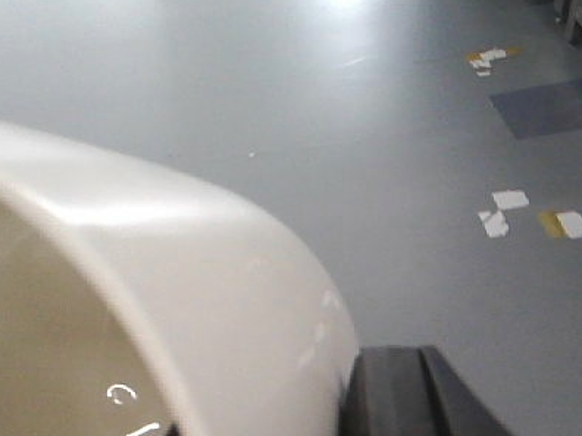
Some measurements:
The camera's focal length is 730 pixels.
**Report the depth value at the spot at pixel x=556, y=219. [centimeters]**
Estimated at 143.8 cm.

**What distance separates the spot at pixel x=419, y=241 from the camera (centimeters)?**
I'd say 144.4 cm.

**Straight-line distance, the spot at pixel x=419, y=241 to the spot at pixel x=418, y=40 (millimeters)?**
Roughly 713 mm in a straight line.

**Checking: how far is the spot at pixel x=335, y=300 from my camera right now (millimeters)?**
Around 141 mm.

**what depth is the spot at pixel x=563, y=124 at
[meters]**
Roughly 1.631 m.

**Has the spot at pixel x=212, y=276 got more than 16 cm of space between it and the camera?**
No.

